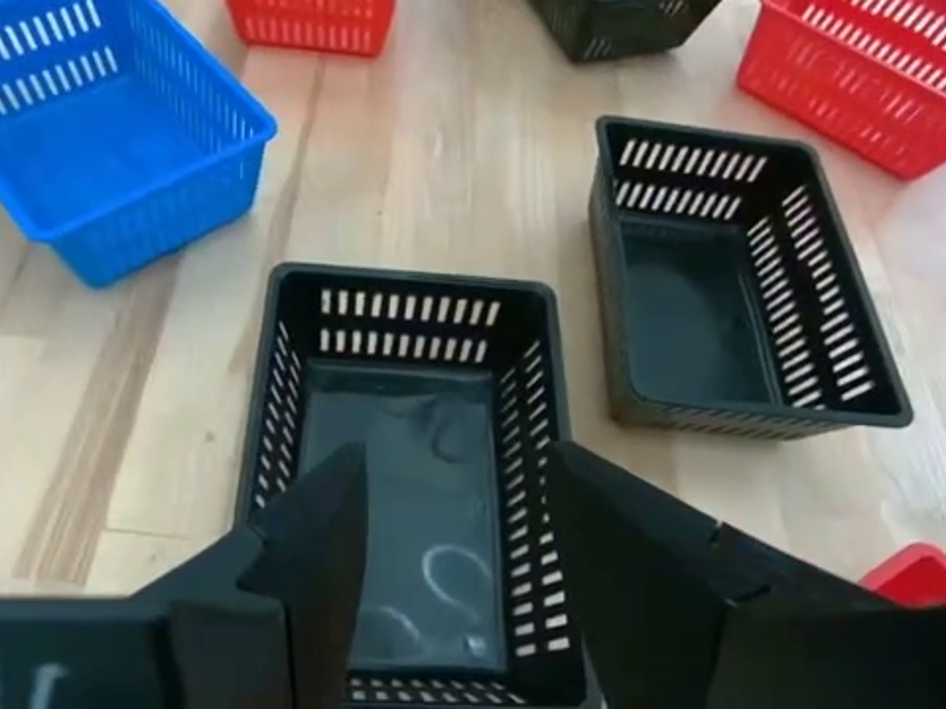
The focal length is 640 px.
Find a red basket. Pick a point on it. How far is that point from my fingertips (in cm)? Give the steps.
Where the fingertips would meet: at (458, 468), depth ≈ 10.9 cm
Red basket: at (337, 28), depth ≈ 37.0 cm
Forward = object depth − fingertip depth = 37.0 − 10.9 = 26.1 cm
Right of the fingertips ≈ -4.4 cm
Down from the fingertips ≈ -21.1 cm
Distance = √(forward² + right² + down²) = √(26.1² + (-4.4)² + (-21.1)²) = 33.8 cm
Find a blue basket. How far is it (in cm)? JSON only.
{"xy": [109, 128], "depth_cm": 33.9}
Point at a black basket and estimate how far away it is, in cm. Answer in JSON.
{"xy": [749, 355], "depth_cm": 30.7}
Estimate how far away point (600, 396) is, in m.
0.29
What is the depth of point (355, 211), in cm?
33.0
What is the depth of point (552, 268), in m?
0.32
